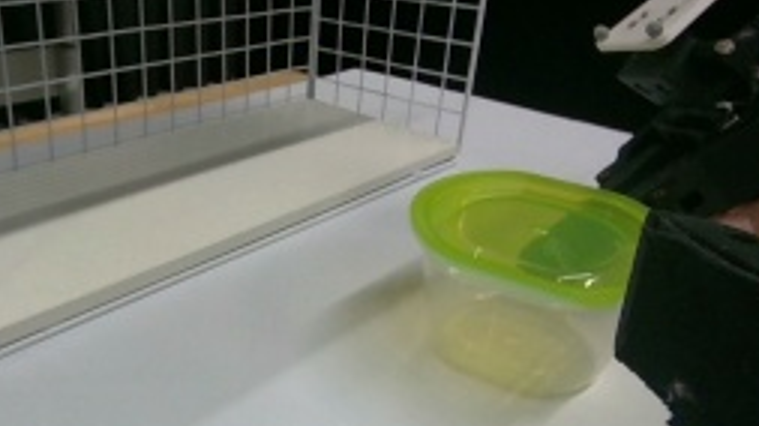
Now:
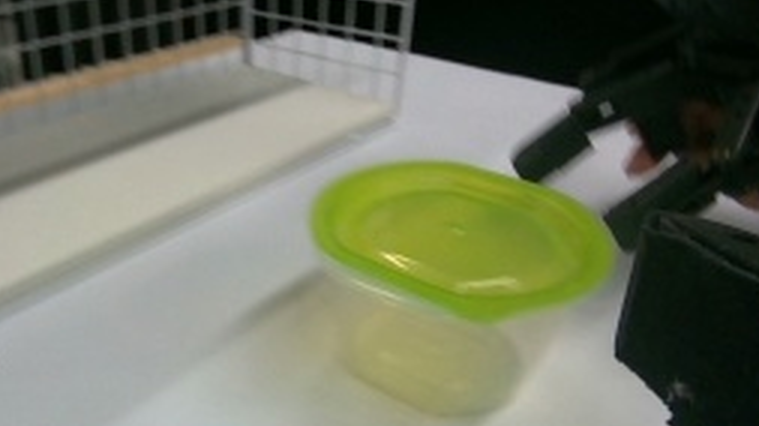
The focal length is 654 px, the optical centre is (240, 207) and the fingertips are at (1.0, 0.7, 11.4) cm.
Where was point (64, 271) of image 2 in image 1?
[142, 282]
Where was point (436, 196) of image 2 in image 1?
[522, 201]
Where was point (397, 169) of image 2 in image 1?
[488, 176]
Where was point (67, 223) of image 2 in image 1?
[144, 238]
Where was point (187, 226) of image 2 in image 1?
[257, 247]
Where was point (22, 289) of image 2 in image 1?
[103, 297]
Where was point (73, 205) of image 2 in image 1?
[149, 222]
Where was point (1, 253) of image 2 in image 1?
[83, 262]
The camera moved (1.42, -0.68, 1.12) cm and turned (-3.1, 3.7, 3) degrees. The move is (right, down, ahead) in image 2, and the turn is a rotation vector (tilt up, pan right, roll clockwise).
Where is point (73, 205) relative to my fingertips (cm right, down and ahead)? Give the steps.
Same point in image 1: (149, 222)
Lens distortion: small
With the camera's turn undone = (149, 222) rotated by (3.1, -3.7, -3) degrees = (105, 192)
Shift in x = 105 - 73 = 32 px
Pixels from centre = 105 - 240 = -135 px
Depth = (focal length * move right - pixels from centre * move ahead) / shift = (654 * 1.42 - (-135) * 1.12) / 32 = (928.68 - (-151.2)) / 32 = 1079.88 / 32 = 33.7 cm
Right of the camera = (x - centre x) * depth / focal length = (73 - 240) * 33.7 / 654 = -8.6 cm
Down from the camera = (y - centre y) * depth / focal length = (205 - 207) * 33.7 / 654 = -0.1 cm
Offset = (right, down, depth) - fingertips = (-8.6, -0.1, 33.7) - (1.0, 0.7, 11.4) = (-9.6, -0.8, 22.3) cm
Between the fingers? no
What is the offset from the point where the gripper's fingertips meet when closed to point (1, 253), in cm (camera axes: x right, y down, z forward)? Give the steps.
Same point in image 1: (83, 262)
Lens distortion: small
With the camera's turn undone = (83, 262) rotated by (3.1, -3.7, -3) degrees = (40, 237)
Shift in x = 40 - 1 = 39 px
Pixels from centre = 40 - 240 = -200 px
Depth = (focal length * move right - pixels from centre * move ahead) / shift = (654 * 1.42 - (-200) * 1.12) / 39 = (928.68 - (-224)) / 39 = 1152.68 / 39 = 29.6 cm
Right of the camera = (x - centre x) * depth / focal length = (1 - 240) * 29.6 / 654 = -10.8 cm
Down from the camera = (y - centre y) * depth / focal length = (253 - 207) * 29.6 / 654 = 2.1 cm
Offset = (right, down, depth) - fingertips = (-10.8, 2.1, 29.6) - (1.0, 0.7, 11.4) = (-11.8, 1.4, 18.2) cm
Between the fingers? no
